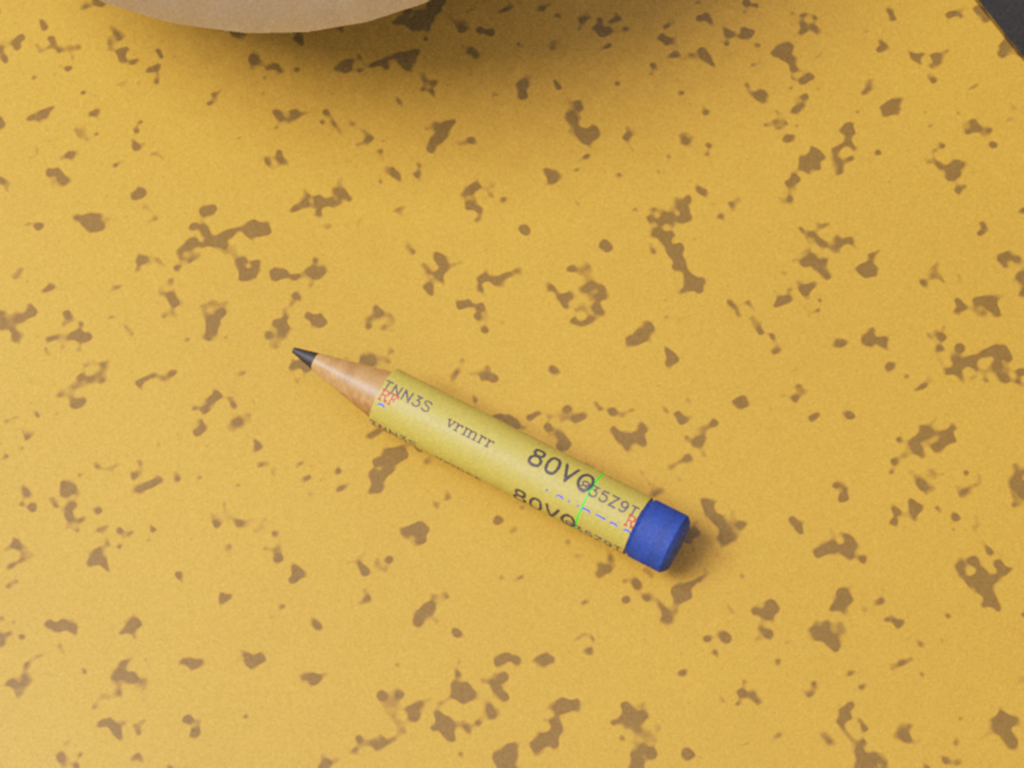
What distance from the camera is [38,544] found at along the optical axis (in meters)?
0.508

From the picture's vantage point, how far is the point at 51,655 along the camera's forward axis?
1.632 ft

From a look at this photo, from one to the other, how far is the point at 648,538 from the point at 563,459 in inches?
1.04

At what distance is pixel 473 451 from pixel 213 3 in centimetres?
11.4

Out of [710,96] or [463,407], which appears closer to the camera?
[463,407]

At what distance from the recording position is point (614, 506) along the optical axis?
1.631ft

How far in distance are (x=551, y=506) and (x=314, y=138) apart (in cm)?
11.7

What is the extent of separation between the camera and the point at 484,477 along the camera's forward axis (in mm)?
506

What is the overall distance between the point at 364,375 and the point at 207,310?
0.046 meters

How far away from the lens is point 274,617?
50.1cm

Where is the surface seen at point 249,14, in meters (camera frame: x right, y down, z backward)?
(-0.058, -0.082, -0.500)

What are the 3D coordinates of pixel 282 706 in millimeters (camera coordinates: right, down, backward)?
(-50, 70, -492)

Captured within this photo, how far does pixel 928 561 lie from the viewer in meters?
0.507

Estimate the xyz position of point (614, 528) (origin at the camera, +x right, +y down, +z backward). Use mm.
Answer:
(23, 32, -497)

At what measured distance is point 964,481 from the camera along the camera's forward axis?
0.515 m

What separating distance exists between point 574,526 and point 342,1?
127 millimetres

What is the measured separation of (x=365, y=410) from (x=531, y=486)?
0.140ft

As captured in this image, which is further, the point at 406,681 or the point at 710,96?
the point at 710,96

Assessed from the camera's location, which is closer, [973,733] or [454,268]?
[973,733]

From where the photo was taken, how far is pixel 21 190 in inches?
21.55

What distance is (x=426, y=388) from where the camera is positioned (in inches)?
20.11
